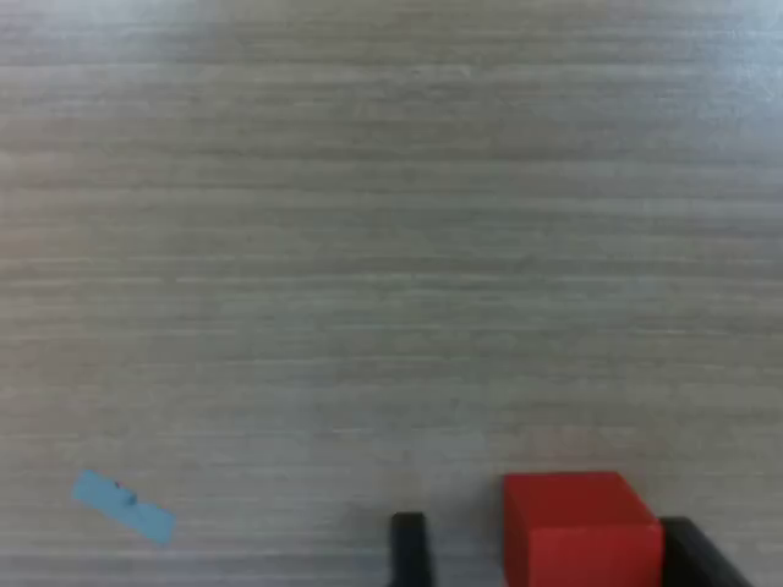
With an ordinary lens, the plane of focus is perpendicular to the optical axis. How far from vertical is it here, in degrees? about 79°
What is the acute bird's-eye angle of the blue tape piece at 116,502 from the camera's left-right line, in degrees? about 32°
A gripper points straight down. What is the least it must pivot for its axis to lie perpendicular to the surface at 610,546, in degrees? about 8°
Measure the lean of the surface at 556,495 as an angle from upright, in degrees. about 2°
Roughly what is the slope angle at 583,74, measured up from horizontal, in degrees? about 0°
